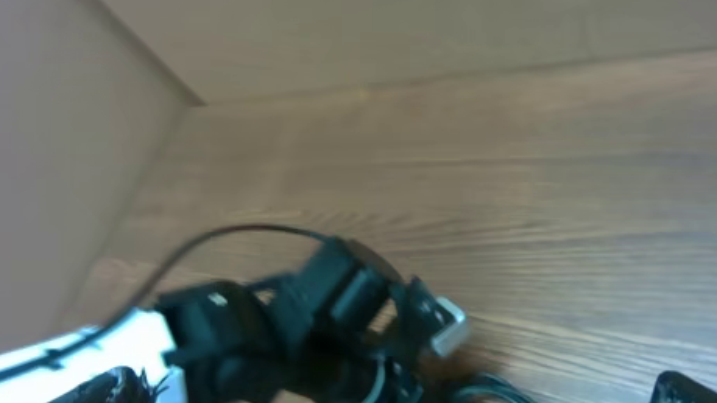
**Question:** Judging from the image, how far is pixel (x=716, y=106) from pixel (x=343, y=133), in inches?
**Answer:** 21.0 inches

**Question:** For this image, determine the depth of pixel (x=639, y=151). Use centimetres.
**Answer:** 56.2 centimetres

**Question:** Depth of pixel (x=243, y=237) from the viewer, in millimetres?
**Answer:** 840 millimetres

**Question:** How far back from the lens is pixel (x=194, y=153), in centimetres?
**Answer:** 106.2 centimetres

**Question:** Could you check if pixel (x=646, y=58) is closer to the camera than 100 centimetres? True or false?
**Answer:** True

